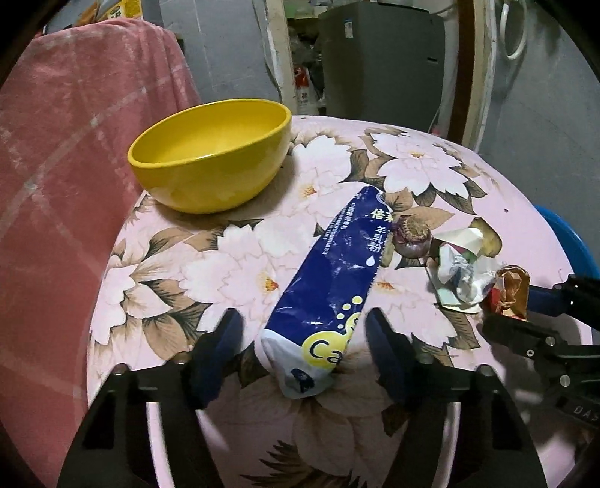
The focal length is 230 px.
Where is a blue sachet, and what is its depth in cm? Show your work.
Pixel: (330, 285)
Edge pixels: (294, 277), (364, 305)
Apparent size = sqrt((364 - 294)**2 + (305 - 277)**2) = 75 px
Actual size ~ 4.2 cm
Distance = focal length * actual size / apparent size = 230 * 4.2 / 75 = 12.9 cm
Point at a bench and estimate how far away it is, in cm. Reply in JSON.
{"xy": [469, 210], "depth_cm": 16.7}
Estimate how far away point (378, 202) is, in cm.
15.1
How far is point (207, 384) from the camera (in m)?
0.069
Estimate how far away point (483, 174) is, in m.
0.186
